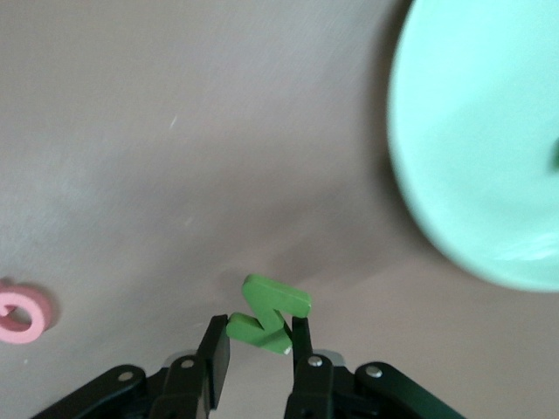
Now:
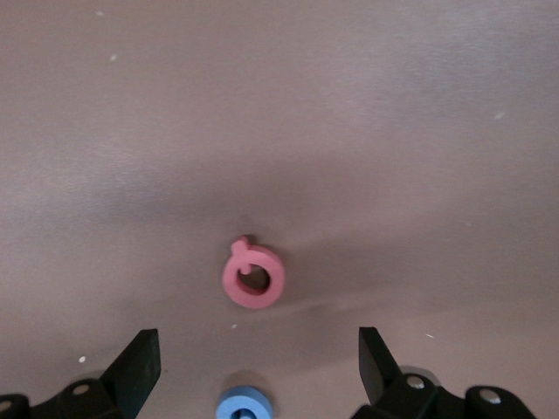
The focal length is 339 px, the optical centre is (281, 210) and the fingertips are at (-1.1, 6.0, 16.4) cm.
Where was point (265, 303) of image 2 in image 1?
[33, 336]
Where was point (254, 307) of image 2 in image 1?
[24, 342]
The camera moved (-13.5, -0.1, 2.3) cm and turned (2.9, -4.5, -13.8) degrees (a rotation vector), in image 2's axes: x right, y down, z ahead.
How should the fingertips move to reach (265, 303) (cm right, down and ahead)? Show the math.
Same point in image 1: (33, 336)
Lens distortion: small
Corrected for the turn = (33, 336) rotated by (-2.9, 4.5, 13.8) degrees = (45, 290)
Shift in x = 45 - 265 = -220 px
Pixels from centre = 45 - 281 = -236 px
Depth = (focal length * move right - pixels from centre * move ahead) / shift = (339 * (-13.5) - (-236) * 2.3) / (-220) = (-4576.5 - (-542.8)) / (-220) = -4033.7 / (-220) = 18.3 cm
Right of the camera = (x - centre x) * depth / focal length = (265 - 281) * 18.3 / 339 = -0.9 cm
Down from the camera = (y - centre y) * depth / focal length = (303 - 210) * 18.3 / 339 = 5.0 cm
Offset = (right, down, depth) - fingertips = (-0.9, 5.0, 18.3) - (-1.1, 6.0, 16.4) = (0.2, -1.0, 1.9) cm
Between the fingers? no
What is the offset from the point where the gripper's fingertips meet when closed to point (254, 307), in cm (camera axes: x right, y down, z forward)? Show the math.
Same point in image 1: (24, 342)
Lens distortion: small
Corrected for the turn = (24, 342) rotated by (-2.9, 4.5, 13.8) degrees = (35, 294)
Shift in x = 35 - 254 = -219 px
Pixels from centre = 35 - 281 = -246 px
Depth = (focal length * move right - pixels from centre * move ahead) / shift = (339 * (-13.5) - (-246) * 2.3) / (-219) = (-4576.5 - (-565.8)) / (-219) = -4010.7 / (-219) = 18.3 cm
Right of the camera = (x - centre x) * depth / focal length = (254 - 281) * 18.3 / 339 = -1.5 cm
Down from the camera = (y - centre y) * depth / focal length = (307 - 210) * 18.3 / 339 = 5.2 cm
Offset = (right, down, depth) - fingertips = (-1.5, 5.2, 18.3) - (-1.1, 6.0, 16.4) = (-0.4, -0.8, 1.9) cm
Between the fingers? no
